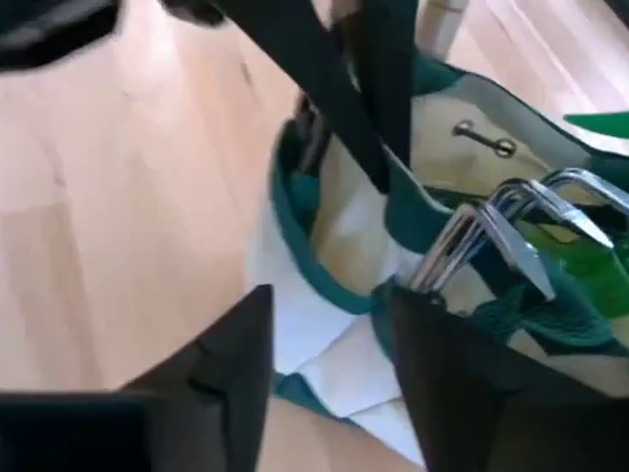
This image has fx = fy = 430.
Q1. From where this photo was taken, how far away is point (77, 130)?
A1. Approximately 25.8 cm

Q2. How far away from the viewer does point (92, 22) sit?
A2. Approximately 12.7 cm

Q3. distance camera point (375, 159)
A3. Approximately 11.7 cm

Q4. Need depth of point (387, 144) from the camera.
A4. Approximately 11.7 cm

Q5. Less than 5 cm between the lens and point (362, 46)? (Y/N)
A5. N

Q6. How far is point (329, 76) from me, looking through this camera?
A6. Approximately 10.1 cm

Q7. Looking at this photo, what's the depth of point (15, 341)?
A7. Approximately 20.1 cm

